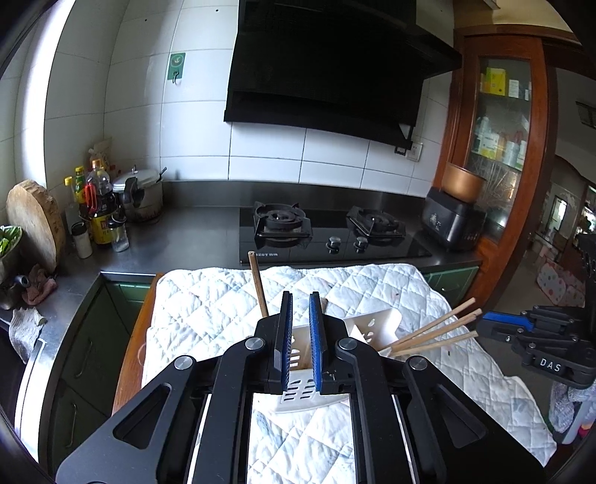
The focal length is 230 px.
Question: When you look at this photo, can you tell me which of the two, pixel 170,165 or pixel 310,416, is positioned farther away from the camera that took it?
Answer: pixel 170,165

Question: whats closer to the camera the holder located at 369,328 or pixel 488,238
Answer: the holder located at 369,328

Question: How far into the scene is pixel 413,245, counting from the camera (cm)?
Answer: ~89.8 cm

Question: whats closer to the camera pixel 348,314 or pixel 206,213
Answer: pixel 348,314

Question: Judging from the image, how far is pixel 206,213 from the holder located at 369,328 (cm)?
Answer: ~80.5 cm

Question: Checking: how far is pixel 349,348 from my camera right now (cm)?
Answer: ~7.4 cm

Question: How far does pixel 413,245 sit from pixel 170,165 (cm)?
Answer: ~111.9 cm

